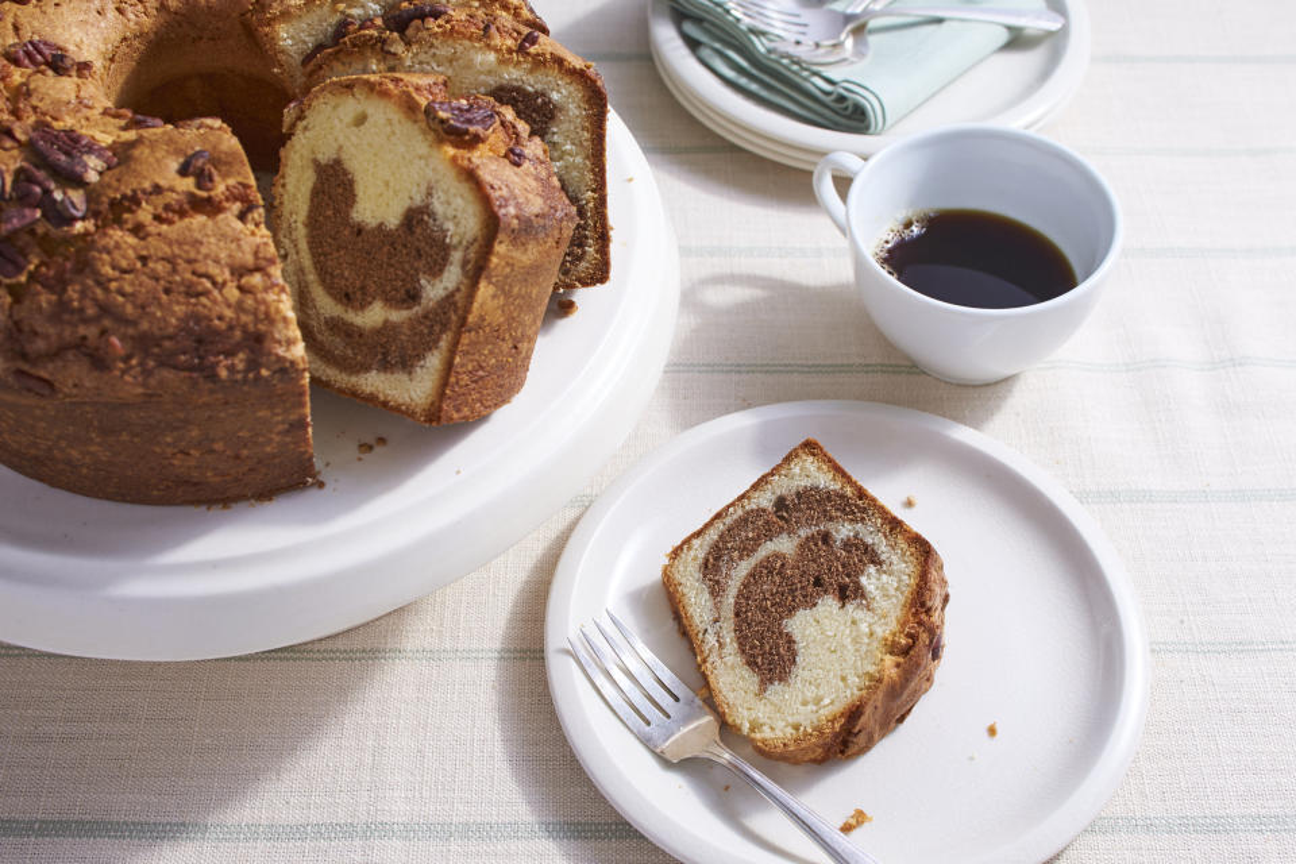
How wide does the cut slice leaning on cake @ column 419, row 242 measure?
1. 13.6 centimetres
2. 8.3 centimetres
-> 2
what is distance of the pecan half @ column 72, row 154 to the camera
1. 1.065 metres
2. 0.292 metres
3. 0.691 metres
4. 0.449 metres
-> 4
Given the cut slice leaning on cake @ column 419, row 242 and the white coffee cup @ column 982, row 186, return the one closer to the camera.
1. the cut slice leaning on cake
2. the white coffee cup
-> 1
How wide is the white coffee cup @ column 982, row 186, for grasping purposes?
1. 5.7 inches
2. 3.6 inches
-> 2
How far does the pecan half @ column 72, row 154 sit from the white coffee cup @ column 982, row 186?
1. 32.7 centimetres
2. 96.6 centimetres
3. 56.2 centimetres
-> 1
